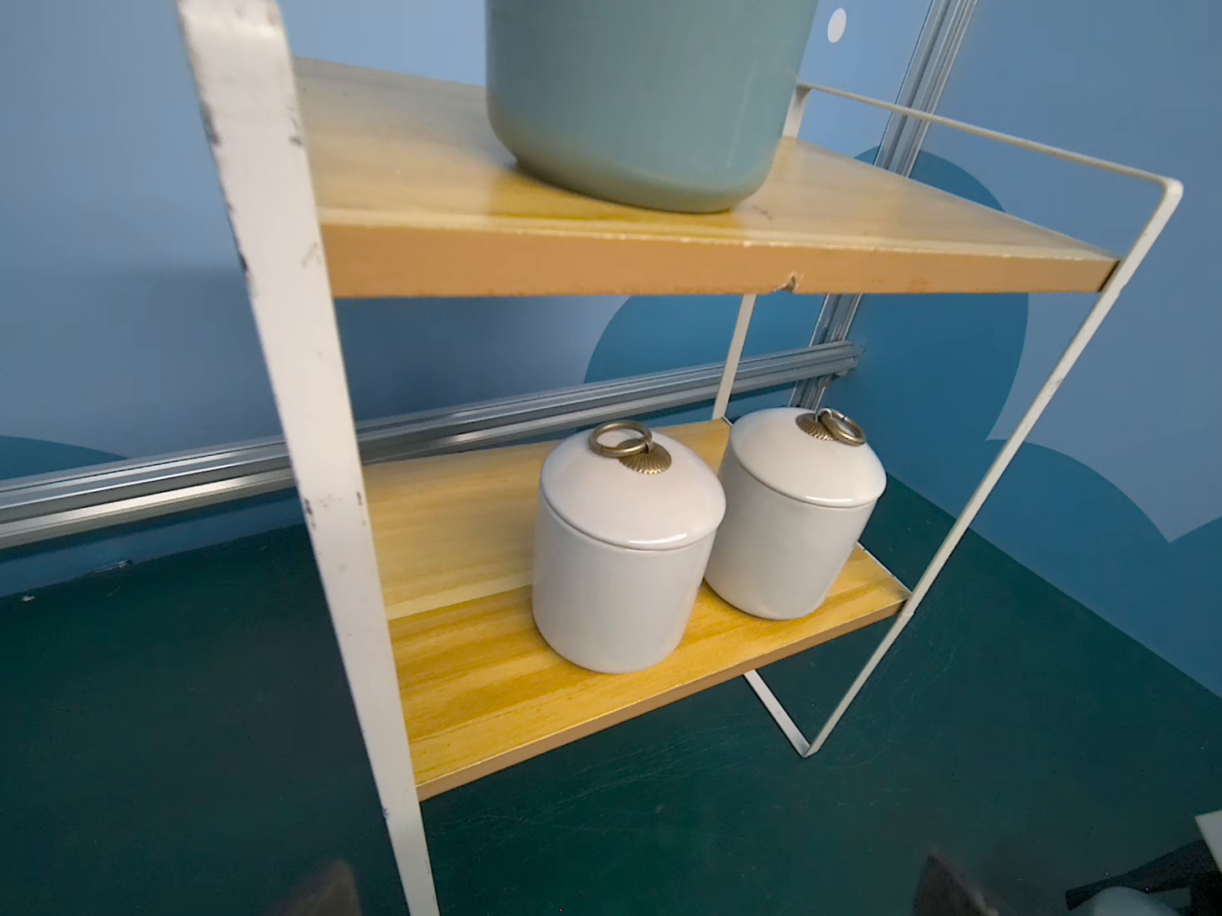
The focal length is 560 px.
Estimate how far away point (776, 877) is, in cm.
34.7
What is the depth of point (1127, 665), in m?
0.54
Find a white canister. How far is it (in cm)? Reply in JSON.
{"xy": [630, 494], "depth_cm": 20.3}
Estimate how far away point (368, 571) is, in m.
0.13
